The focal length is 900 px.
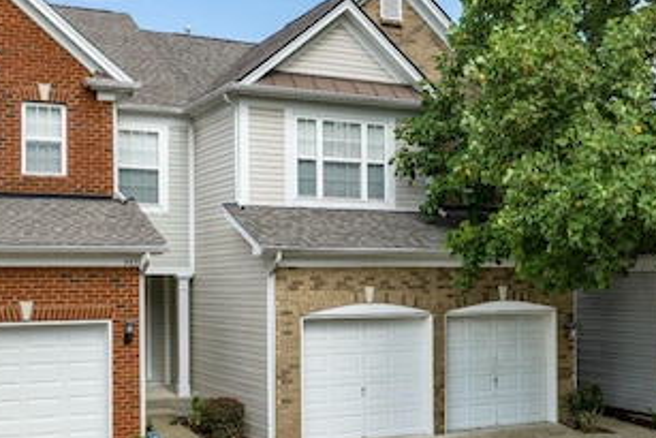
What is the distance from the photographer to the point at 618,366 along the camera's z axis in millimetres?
18840

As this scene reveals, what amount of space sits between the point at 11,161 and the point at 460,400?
8.94m

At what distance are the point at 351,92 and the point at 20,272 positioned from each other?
6.79 metres

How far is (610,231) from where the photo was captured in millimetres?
11867

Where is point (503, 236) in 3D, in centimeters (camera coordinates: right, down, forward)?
(274, 27, 1384)

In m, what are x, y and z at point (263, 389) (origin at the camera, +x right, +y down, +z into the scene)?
(-1.07, 2.89, 15.13)

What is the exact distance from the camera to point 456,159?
48.6ft

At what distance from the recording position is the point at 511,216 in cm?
1229

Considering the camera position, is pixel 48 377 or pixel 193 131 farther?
pixel 193 131

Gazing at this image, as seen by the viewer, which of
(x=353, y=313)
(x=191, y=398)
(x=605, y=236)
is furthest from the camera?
(x=191, y=398)

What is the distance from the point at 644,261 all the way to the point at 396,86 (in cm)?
627

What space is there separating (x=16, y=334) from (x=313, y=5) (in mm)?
10128

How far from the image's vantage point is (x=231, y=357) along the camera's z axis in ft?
55.1

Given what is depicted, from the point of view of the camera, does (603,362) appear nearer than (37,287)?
No

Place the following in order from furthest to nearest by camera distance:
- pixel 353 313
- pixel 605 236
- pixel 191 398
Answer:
pixel 191 398 → pixel 353 313 → pixel 605 236

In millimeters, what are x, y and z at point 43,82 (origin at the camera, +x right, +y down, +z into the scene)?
(-4866, -2332, 16257)

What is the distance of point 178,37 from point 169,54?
1.54 m

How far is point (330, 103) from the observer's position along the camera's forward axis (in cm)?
1706

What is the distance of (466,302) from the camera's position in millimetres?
16418

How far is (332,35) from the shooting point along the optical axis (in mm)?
17647

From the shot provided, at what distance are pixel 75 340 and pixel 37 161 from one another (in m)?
3.58

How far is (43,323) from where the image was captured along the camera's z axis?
14022 millimetres
